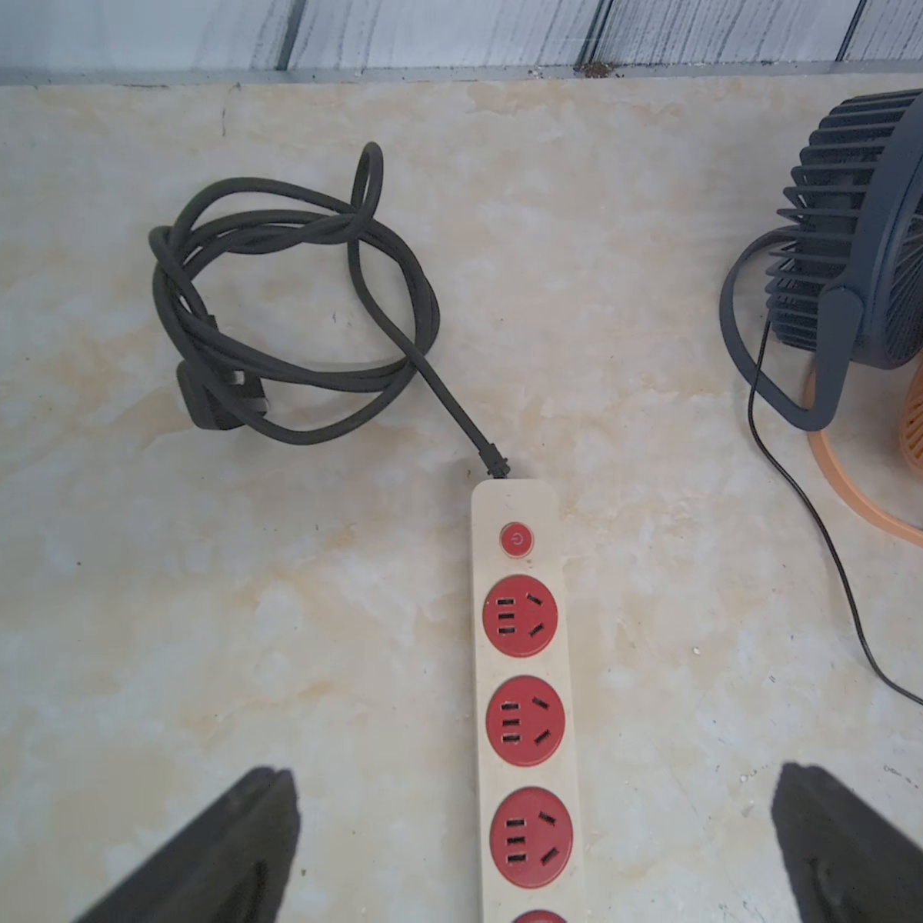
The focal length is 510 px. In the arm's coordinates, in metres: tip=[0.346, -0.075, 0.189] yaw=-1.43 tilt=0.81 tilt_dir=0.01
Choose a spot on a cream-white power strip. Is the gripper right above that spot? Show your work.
Cream-white power strip: at (524, 694)
Spot straight below the gripper: (473, 715)
Gap right in the picture ≈ 0.022 m
Gap up in the picture ≈ 0.009 m
Picture right, in the arm's axes = (cos(yaw), sin(yaw)) = (cos(-1.43), sin(-1.43)) = (0.140, -0.990)
Picture up, in the arm's axes = (-sin(yaw), cos(yaw)) = (0.990, 0.140)
Move = gap right × picture right + gap up × picture up = 0.022 × (0.140, -0.990) + 0.009 × (0.990, 0.140) = (0.012, -0.021) m
Target = tip + move = (0.346, -0.075) + (0.012, -0.021) = (0.358, -0.096) m
Length of the move = √(0.012² + (-0.021)²) = 0.024 m
Lined up (within 0.02 m)? 0.024 ≥ 0.02, so no
